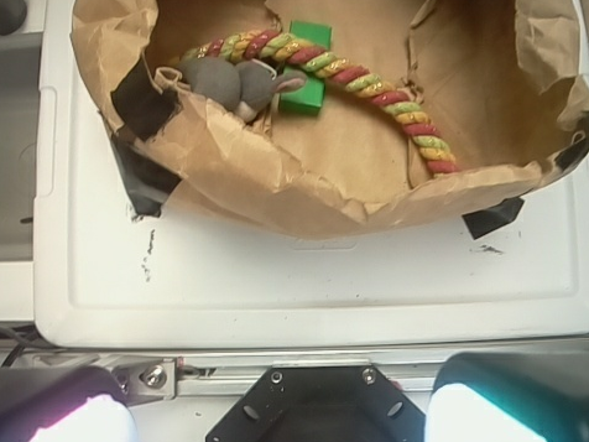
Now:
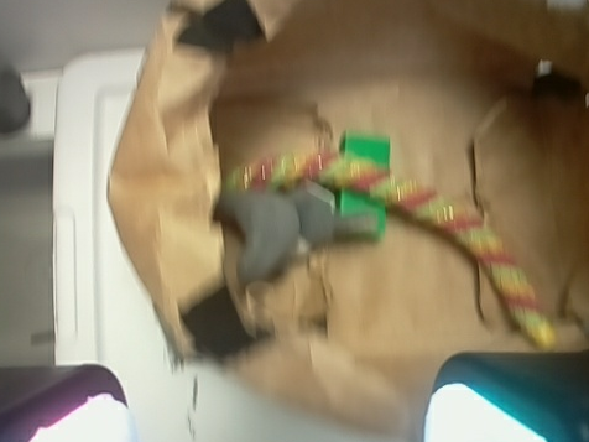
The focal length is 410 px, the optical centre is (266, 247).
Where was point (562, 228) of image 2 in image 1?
[490, 113]
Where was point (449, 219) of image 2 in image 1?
[378, 92]
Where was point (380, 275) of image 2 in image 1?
[319, 148]
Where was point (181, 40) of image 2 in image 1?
out of view
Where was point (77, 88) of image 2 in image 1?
out of view
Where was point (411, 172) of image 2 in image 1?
[352, 60]
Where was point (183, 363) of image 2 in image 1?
[143, 221]
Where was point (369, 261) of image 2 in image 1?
[310, 136]
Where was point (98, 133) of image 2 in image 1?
hidden
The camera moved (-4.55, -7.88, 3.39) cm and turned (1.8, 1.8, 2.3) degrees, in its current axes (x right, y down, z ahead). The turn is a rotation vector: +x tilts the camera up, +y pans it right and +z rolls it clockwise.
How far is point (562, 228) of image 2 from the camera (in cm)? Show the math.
Same point in image 1: (490, 113)
Lens distortion: too large to triangulate
Depth by eye ~ 25.2 cm
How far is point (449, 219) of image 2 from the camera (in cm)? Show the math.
Same point in image 1: (378, 92)
Lens distortion: small
Corrected for the turn = (378, 92) rotated by (-1.8, -1.8, -2.3) degrees = (357, 104)
Parallax in y = 104 - 219 = -115 px
Pixels from centre = 104 - 247 = -143 px
Depth = (focal length * move down - pixels from centre * move ahead) / parallax = (410 * (-7.88) - (-143) * 3.39) / (-115) = (-3230.8 - (-484.77)) / (-115) = -2746.03 / (-115) = 23.9 cm
